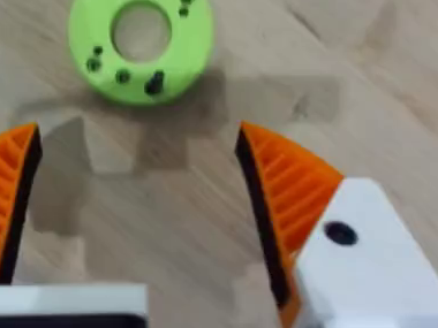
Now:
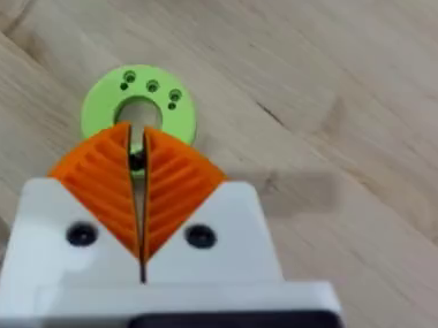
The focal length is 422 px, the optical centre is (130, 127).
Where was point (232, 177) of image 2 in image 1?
[251, 104]
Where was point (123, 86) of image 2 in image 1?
out of view
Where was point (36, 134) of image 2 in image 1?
[12, 52]
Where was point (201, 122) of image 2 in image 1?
[218, 35]
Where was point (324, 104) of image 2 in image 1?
[371, 9]
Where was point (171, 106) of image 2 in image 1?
[182, 12]
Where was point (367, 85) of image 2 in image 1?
out of view
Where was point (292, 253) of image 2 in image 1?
hidden
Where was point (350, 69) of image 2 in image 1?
out of view
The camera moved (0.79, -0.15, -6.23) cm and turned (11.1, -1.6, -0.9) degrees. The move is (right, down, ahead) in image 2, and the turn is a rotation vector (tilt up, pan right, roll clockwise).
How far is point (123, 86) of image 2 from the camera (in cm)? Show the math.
In image 1: out of view, so can't triangulate
Depth by eye ≈ 33.3 cm
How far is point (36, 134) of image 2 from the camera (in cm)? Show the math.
In image 1: (12, 52)
Lens distortion: small
Corrected for the turn = (12, 52) rotated by (-11.1, 1.6, 0.9) degrees = (27, 133)
Shift in x = 27 − 36 = -9 px, too small to triangulate
Depth by eye ≈ 34.7 cm
